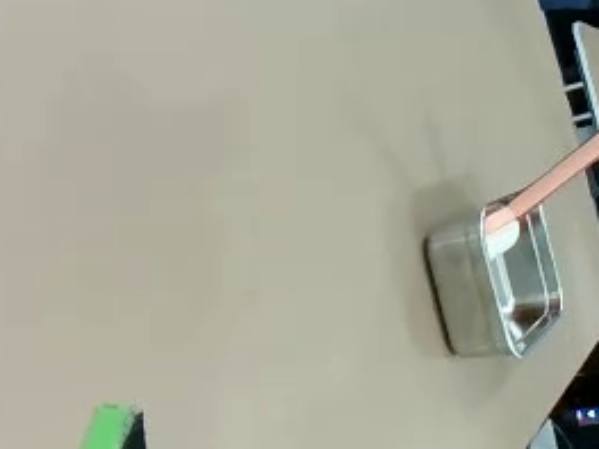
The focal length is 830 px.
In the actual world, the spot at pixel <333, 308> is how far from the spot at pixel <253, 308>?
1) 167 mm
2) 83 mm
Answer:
2
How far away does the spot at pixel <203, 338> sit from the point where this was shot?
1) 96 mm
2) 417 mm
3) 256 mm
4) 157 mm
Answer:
2
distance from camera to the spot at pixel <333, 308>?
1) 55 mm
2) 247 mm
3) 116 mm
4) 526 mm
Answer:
4
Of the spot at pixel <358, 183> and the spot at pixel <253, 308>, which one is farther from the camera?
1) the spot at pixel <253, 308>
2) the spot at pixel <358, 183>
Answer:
2
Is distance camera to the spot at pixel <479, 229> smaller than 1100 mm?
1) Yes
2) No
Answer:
1
